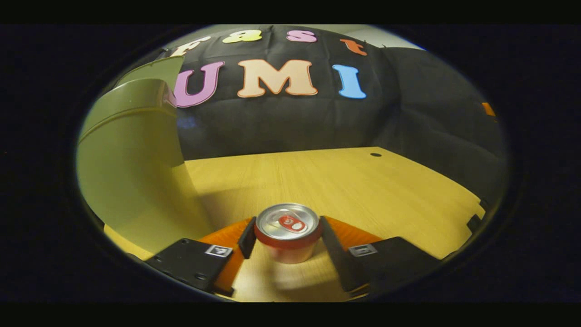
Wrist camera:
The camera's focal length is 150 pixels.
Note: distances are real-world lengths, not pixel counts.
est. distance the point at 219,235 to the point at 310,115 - 0.66 m
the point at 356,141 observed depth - 0.73 m
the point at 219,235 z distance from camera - 0.10 m
